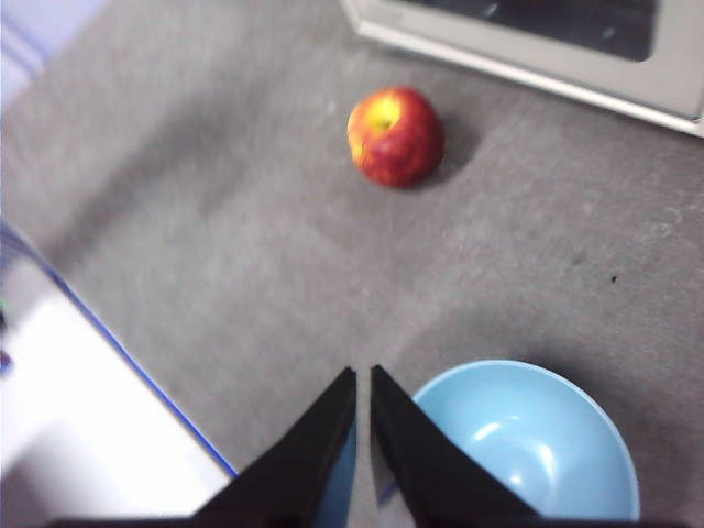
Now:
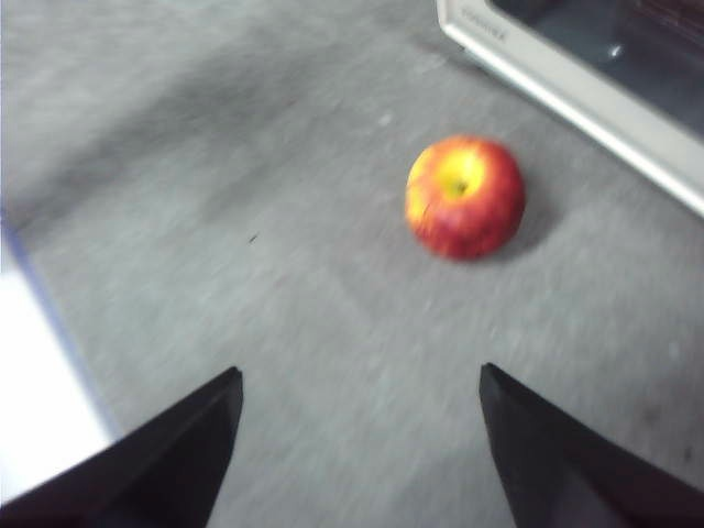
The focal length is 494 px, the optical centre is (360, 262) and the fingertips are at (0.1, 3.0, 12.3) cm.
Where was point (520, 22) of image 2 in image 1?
[418, 5]
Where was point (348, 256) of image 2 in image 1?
[321, 211]
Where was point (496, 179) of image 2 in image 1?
[409, 109]
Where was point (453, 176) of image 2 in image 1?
[379, 118]
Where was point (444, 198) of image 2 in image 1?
[374, 133]
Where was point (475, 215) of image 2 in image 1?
[400, 138]
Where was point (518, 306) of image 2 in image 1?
[460, 210]
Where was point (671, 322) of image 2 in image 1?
[581, 188]
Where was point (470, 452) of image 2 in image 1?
[441, 325]
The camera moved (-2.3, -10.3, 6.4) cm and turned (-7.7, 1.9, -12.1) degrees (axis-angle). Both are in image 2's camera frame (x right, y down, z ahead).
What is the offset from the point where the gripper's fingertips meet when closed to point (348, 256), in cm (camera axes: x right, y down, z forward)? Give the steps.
Same point in image 1: (321, 211)
Lens distortion: small
Without the rotation = (321, 211) rotated by (7.7, -1.9, 12.1) degrees = (322, 134)
Disparity in y = 134 − 256 = -122 px
Pixels from centre = 134 − 262 = -128 px
Depth = (focal length × move down − pixels from centre × move ahead) ÷ disparity = (494 × (-10.3) − (-128) × 6.4) ÷ (-122) = (-5088.2 − (-819.2)) ÷ (-122) = -4269 ÷ (-122) = 35.0 cm
Right of the camera = (x − centre x) × depth ÷ focal length = (348 − 360) × 35.0 ÷ 494 = -0.9 cm
Down from the camera = (y − centre y) × depth ÷ focal length = (256 − 262) × 35.0 ÷ 494 = -0.4 cm
From the fingertips = (right, down, depth) − fingertips = (-0.9, -0.4, 35.0) − (0.1, 3.0, 12.3) = (-1.0, -3.4, 22.7) cm
Between the fingers? no
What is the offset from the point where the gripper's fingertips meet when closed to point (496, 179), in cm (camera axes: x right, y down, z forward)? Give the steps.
Same point in image 1: (409, 109)
Lens distortion: small
Without the rotation = (409, 109) rotated by (7.7, -1.9, 12.1) degrees = (434, 47)
Disparity in y = 47 − 179 = -132 px
Pixels from centre = 47 − 262 = -215 px
Depth = (focal length × move down − pixels from centre × move ahead) ÷ disparity = (494 × (-10.3) − (-215) × 6.4) ÷ (-132) = (-5088.2 − (-1376)) ÷ (-132) = -3712.2 ÷ (-132) = 28.1 cm
Right of the camera = (x − centre x) × depth ÷ focal length = (496 − 360) × 28.1 ÷ 494 = 7.7 cm
Down from the camera = (y − centre y) × depth ÷ focal length = (179 − 262) × 28.1 ÷ 494 = -4.7 cm
From the fingertips = (right, down, depth) − fingertips = (7.7, -4.7, 28.1) − (0.1, 3.0, 12.3) = (7.6, -7.7, 15.8) cm
Between the fingers? no
